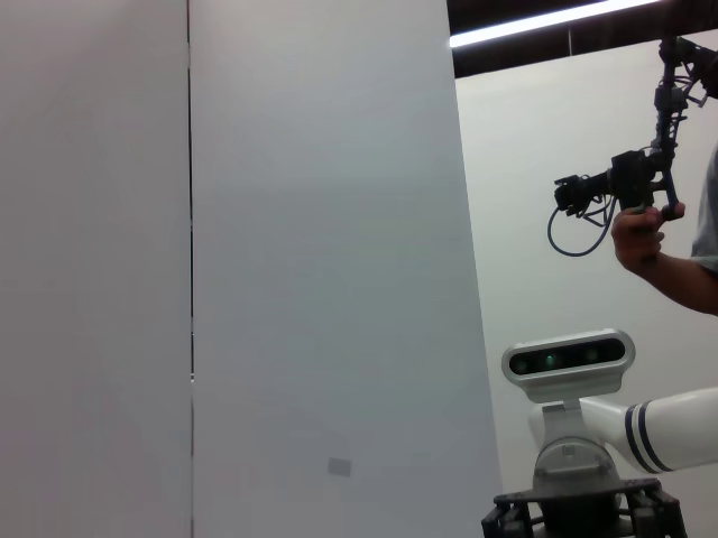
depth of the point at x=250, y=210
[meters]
0.946 m from the camera.
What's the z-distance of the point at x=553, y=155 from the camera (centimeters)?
176.7 cm or so.
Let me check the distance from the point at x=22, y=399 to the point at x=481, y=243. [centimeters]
Somewhere around 129.2 cm.
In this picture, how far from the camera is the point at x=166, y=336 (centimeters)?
The camera is 84.8 cm from the point at x=166, y=336.
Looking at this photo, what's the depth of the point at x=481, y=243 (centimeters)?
It's about 173.7 cm away.
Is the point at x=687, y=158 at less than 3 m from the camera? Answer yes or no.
Yes
